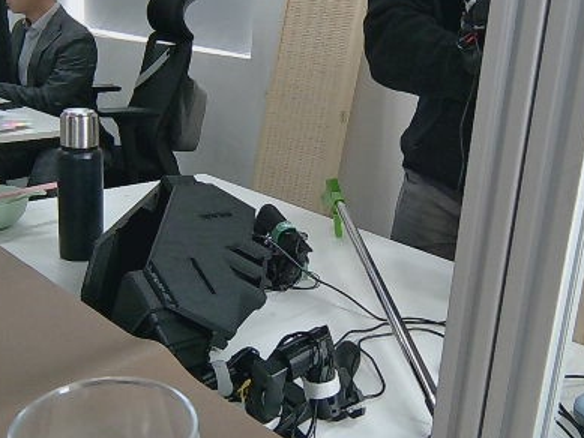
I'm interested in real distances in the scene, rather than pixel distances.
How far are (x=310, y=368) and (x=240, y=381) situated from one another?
0.132 meters

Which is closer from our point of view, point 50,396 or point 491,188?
point 50,396

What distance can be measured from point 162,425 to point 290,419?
471mm

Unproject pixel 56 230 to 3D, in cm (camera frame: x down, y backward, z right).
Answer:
(2.0, -128.9, -43.1)

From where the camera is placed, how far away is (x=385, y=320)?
40.27 inches

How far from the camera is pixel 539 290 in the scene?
1.165 feet

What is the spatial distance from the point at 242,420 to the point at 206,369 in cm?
21.3

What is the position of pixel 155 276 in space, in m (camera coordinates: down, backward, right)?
(0.063, -0.771, -0.150)

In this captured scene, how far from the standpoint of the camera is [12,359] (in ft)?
2.171

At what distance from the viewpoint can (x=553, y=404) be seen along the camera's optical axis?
0.377 meters

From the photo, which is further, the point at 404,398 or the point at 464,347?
the point at 404,398

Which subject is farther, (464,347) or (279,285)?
(279,285)

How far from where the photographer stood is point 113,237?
0.851 metres

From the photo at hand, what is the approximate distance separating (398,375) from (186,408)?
65.3cm

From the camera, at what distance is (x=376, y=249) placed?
4.232ft

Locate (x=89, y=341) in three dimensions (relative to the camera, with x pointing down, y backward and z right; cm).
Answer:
(12.1, -69.9, -20.0)

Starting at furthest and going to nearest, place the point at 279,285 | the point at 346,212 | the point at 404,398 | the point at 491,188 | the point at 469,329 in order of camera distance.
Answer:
1. the point at 346,212
2. the point at 279,285
3. the point at 404,398
4. the point at 469,329
5. the point at 491,188

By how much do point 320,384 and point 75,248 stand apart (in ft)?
1.997

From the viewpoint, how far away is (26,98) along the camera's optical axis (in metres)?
2.543

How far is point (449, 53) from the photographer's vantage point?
1.144 meters

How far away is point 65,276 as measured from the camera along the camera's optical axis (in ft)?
3.589

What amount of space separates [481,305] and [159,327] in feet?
1.470

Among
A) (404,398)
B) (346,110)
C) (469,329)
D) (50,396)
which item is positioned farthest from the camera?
(346,110)
